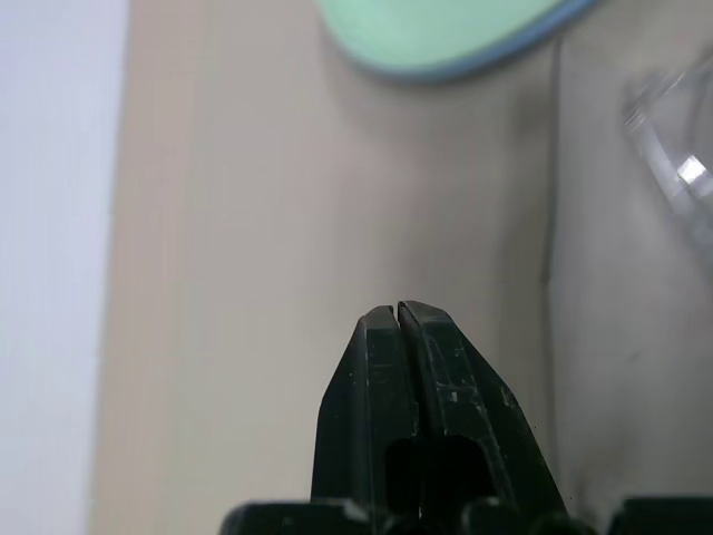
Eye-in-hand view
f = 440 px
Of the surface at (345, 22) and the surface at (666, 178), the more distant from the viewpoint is the surface at (345, 22).
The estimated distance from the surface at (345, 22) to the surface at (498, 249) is 14.7cm.
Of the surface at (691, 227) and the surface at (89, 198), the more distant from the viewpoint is the surface at (89, 198).
